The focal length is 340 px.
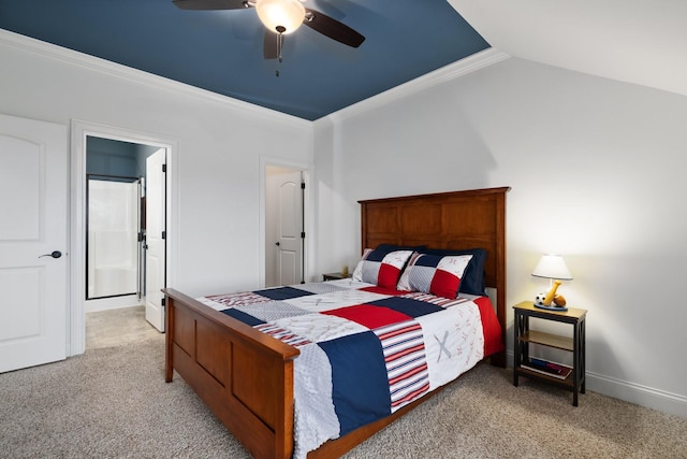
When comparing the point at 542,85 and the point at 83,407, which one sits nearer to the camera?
the point at 83,407

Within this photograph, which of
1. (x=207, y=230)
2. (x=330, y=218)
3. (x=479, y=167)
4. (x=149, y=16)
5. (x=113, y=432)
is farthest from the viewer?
(x=330, y=218)

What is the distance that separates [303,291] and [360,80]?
2.29 metres

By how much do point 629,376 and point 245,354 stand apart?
8.58 feet

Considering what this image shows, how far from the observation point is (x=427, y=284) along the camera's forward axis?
280 centimetres

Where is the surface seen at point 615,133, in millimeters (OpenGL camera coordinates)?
(1952, 685, -2414)

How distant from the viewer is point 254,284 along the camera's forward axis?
434cm

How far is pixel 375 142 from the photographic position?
4.12 metres

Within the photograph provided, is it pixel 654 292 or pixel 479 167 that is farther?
pixel 479 167

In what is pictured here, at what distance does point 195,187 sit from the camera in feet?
12.7

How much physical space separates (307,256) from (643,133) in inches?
151

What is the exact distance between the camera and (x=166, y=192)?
376 centimetres

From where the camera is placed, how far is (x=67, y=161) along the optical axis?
304 centimetres

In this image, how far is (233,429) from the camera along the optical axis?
173 centimetres

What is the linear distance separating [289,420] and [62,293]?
110 inches

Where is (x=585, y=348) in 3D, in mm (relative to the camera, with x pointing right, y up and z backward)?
(1824, -898, -2535)

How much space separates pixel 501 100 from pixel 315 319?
2.51 metres

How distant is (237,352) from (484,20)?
2570mm

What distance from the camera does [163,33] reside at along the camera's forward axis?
9.02ft

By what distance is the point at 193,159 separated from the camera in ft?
12.7

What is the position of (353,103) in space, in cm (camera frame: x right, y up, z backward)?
(13, 160, -428)

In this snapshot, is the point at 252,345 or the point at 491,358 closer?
the point at 252,345

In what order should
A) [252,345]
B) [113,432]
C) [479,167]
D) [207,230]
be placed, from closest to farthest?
[252,345] < [113,432] < [479,167] < [207,230]
